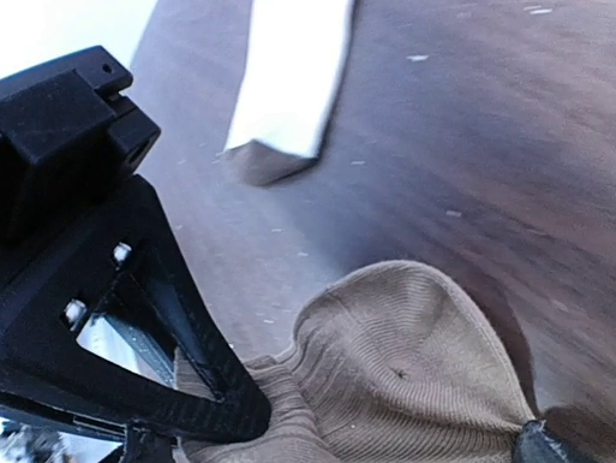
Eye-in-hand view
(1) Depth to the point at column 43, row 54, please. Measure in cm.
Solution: 47.8 cm.
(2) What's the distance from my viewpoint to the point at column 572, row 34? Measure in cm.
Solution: 8.9 cm.
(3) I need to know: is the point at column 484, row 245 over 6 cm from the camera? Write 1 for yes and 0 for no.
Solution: 1
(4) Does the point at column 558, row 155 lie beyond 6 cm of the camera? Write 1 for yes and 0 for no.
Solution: 1
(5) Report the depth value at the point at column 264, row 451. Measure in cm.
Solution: 10.2 cm.
